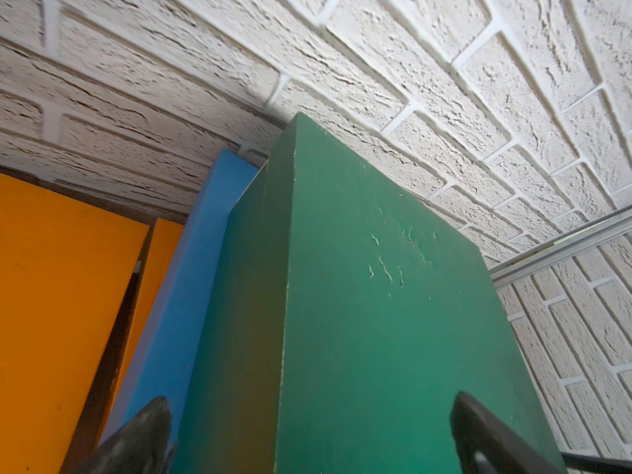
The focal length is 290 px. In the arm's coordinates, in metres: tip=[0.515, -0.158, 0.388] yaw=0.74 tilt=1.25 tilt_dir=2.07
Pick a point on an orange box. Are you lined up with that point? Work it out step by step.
Orange box: pixel (24, 259)
Spot straight below the gripper: (289, 412)
Gap right in the picture ≈ -0.157 m
Gap up in the picture ≈ 0.139 m
Picture right, in the arm's axes = (cos(yaw), sin(yaw)) = (cos(0.74), sin(0.74)) = (0.738, 0.674)
Picture up, in the arm's axes = (-sin(yaw), cos(yaw)) = (-0.674, 0.738)
Move = gap right · picture right + gap up · picture up = -0.157 · (0.738, 0.674) + 0.139 · (-0.674, 0.738) = (-0.210, -0.003) m
Target = tip + move = (0.515, -0.158) + (-0.210, -0.003) = (0.305, -0.161) m
Distance to move = √((-0.210)² + (-0.003)²) = 0.210 m
Lined up (within 0.02 m)? 0.210 ≥ 0.02, so no
